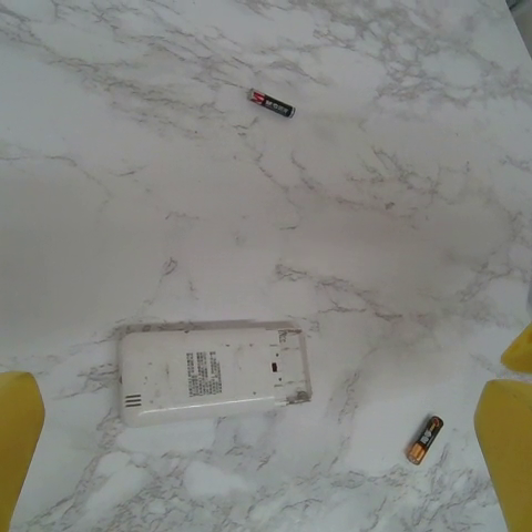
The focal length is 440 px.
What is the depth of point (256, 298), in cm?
31.2
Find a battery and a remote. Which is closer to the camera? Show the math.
Battery: at (270, 103), depth ≈ 36.8 cm
Remote: at (207, 374), depth ≈ 26.0 cm
Depths: 26.0 < 36.8
Closer: remote
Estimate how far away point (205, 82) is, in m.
0.35
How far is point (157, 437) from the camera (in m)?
0.25
